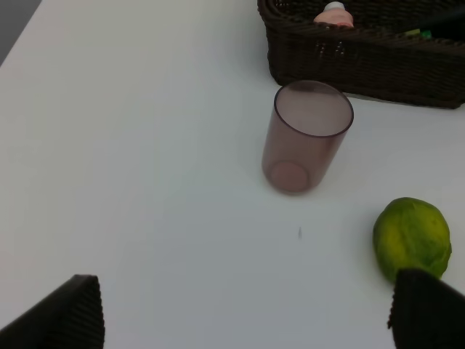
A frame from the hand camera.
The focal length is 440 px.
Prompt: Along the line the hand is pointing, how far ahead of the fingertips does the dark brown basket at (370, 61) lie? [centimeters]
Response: 38.3

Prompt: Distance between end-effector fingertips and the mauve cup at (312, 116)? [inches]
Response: 11.9

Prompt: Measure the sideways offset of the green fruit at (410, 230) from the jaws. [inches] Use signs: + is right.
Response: +5.5

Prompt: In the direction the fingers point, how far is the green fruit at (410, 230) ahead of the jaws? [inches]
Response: 8.4

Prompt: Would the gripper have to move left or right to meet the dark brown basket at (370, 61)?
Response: right

